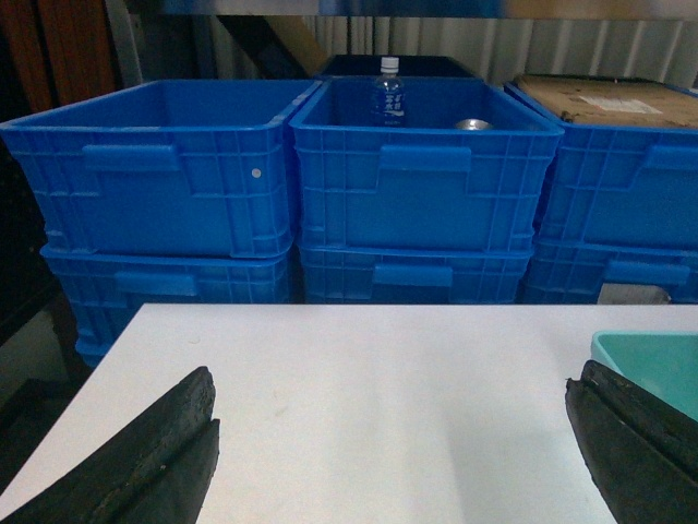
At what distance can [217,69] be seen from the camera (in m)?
1.148

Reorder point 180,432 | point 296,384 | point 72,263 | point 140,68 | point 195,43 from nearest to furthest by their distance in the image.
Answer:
1. point 180,432
2. point 296,384
3. point 72,263
4. point 140,68
5. point 195,43

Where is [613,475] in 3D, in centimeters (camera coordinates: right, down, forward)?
(5.2, 4.1, 9.0)

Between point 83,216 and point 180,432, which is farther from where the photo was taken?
point 83,216

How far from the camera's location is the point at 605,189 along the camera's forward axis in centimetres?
56.2

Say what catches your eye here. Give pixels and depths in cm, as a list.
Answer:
- white table (360,360): 47.7 cm

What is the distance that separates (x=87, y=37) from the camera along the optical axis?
74.8 cm

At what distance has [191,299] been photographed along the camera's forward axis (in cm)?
57.7

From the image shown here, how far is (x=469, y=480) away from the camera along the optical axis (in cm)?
35.3

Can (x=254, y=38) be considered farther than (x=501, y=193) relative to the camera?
Yes

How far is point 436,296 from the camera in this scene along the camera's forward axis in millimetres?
612

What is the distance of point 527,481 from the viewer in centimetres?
35.2

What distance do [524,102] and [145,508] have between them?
756 millimetres

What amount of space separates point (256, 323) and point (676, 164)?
1.766 feet

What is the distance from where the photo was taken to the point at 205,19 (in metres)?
1.064

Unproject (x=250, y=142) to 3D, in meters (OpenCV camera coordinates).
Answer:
(-0.117, -0.142, 0.474)

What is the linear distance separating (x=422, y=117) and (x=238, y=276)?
0.529 metres

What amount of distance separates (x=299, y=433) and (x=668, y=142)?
1.749ft
